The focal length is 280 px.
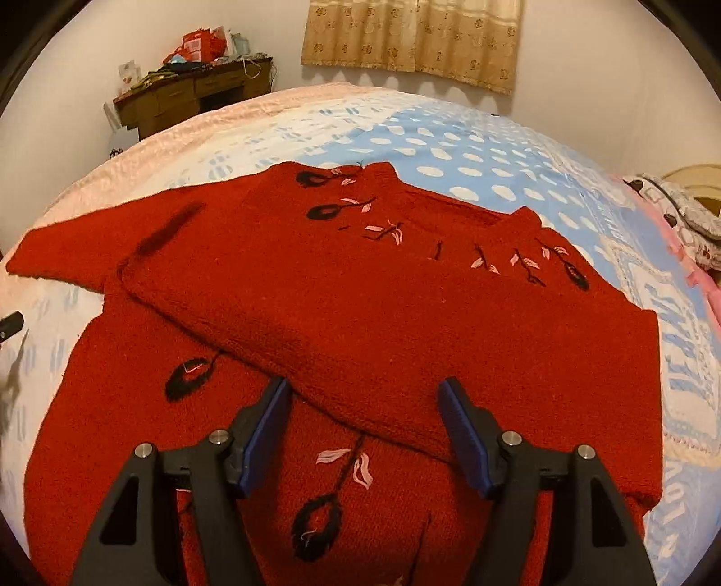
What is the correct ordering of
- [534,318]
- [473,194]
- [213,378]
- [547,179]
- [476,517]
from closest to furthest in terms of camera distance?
1. [476,517]
2. [213,378]
3. [534,318]
4. [473,194]
5. [547,179]

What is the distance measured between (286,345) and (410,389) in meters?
0.058

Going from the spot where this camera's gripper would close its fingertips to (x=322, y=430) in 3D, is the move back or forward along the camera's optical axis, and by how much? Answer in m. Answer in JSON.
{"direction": "back", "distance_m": 0.027}

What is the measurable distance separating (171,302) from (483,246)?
0.209 meters

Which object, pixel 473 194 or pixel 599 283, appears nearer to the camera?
pixel 599 283

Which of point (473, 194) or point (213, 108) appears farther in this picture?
point (213, 108)

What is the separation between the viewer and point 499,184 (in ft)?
0.911

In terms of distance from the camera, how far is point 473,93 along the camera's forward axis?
1.321 meters

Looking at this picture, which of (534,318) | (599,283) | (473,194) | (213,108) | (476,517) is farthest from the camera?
(213,108)

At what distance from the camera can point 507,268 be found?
0.571 feet

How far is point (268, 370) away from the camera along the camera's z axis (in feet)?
0.379

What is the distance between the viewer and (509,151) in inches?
16.23

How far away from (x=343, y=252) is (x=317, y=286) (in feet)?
0.104

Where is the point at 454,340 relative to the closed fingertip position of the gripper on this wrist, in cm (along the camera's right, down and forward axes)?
(4.4, -2.1, 0.4)

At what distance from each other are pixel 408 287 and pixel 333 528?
0.409 feet

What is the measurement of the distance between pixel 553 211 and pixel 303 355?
315 millimetres

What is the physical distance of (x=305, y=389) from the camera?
0.363 feet

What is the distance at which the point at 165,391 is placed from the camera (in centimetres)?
10.2

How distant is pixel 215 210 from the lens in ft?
0.611

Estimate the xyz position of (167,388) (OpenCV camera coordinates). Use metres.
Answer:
(-0.093, 0.037, 0.103)

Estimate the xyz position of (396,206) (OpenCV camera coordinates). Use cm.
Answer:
(2.6, -8.2, 20.9)

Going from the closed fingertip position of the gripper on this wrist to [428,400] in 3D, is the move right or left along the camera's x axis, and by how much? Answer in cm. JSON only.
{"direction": "right", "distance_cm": 2.7}

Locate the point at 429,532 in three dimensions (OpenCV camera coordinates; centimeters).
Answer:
(2.5, 8.3, 7.6)

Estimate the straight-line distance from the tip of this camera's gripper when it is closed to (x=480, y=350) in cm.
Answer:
6.0

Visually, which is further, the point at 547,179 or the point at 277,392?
the point at 547,179

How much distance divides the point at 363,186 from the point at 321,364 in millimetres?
165

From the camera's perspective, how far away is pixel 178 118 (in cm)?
108.3
